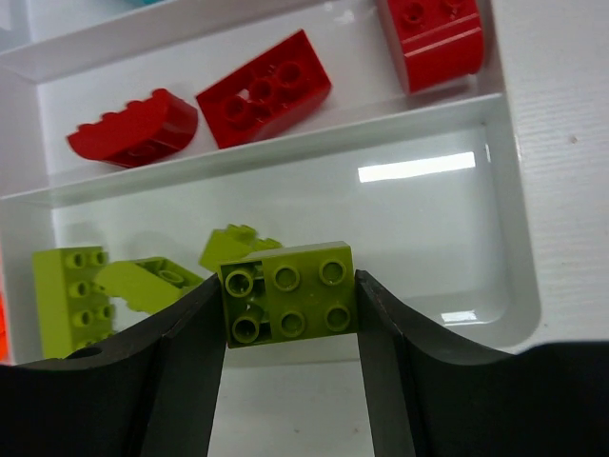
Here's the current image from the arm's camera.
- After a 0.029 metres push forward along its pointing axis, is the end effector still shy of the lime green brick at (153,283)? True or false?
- False.
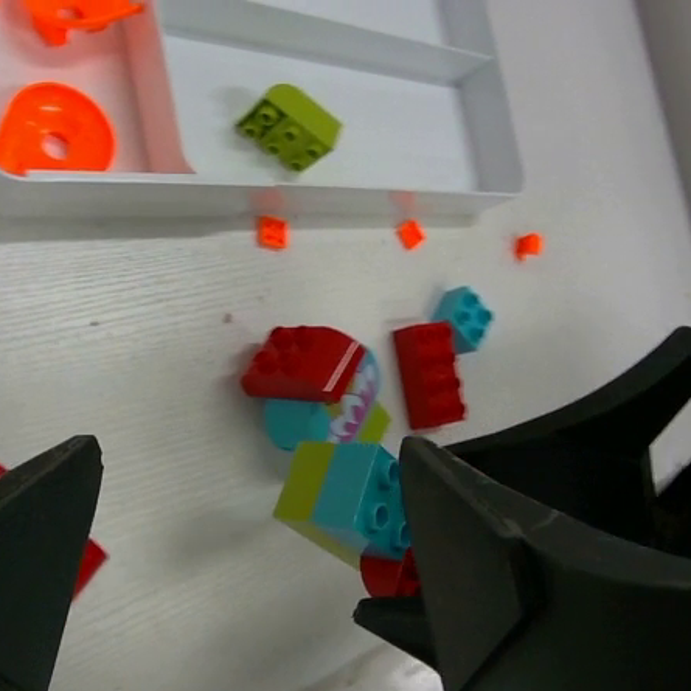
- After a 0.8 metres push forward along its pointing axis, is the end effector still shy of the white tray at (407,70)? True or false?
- False.
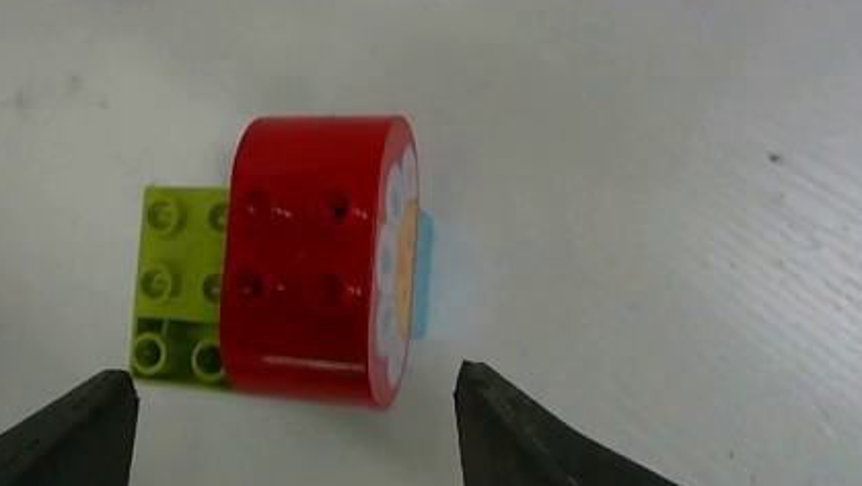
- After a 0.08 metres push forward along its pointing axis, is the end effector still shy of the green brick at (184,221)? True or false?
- False.
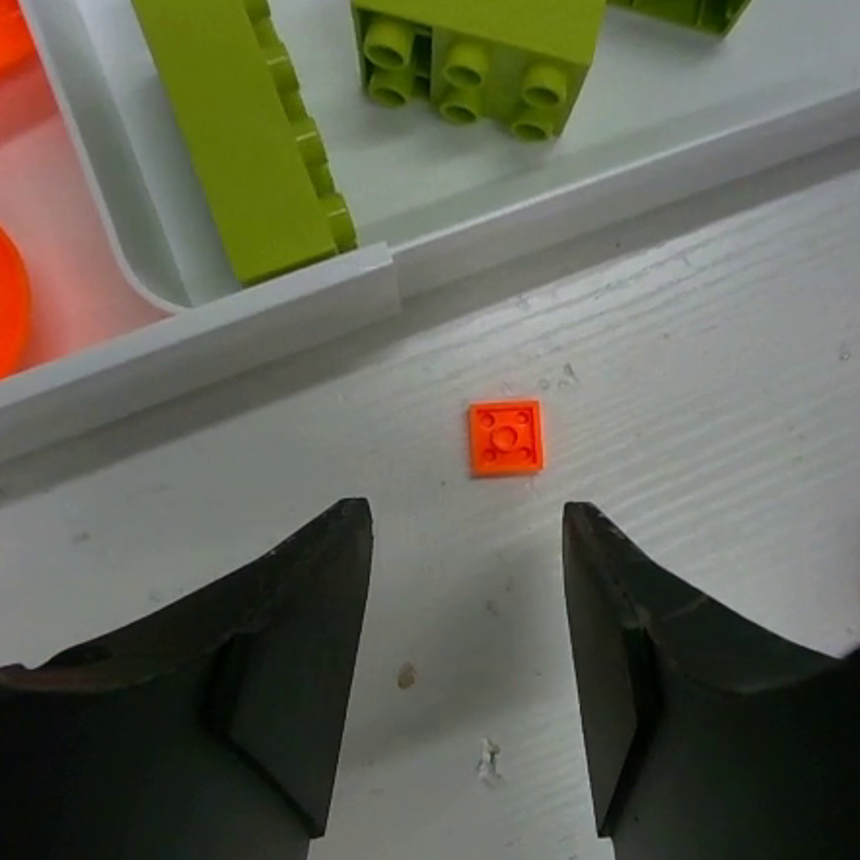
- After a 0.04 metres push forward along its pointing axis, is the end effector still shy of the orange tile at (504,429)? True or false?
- False.
